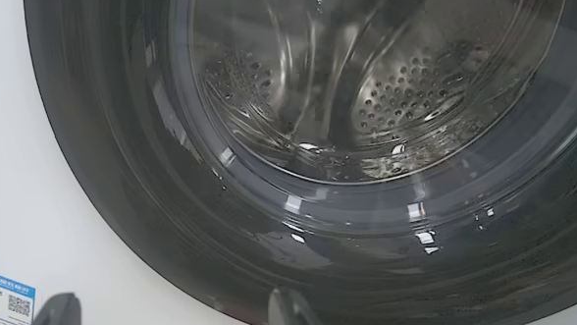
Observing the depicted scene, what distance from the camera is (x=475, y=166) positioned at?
1.418 ft

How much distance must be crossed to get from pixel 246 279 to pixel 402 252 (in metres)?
0.14

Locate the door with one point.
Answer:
(380, 111)

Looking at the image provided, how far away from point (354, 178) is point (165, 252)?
0.18 meters

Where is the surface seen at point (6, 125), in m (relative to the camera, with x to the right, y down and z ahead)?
(-0.240, -0.037, 0.382)

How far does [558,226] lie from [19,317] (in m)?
0.53

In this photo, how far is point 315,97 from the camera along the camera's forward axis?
415 millimetres

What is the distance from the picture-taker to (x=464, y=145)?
43.3 cm

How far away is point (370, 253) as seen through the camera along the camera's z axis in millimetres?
433

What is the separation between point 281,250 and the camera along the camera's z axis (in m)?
0.43

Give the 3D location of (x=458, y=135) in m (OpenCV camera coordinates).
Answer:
(0.134, -0.019, 0.433)

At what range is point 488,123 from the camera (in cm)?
42.6

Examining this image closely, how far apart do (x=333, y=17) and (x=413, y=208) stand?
171 mm

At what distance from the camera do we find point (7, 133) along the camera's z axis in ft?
1.26

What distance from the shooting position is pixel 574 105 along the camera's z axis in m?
0.40
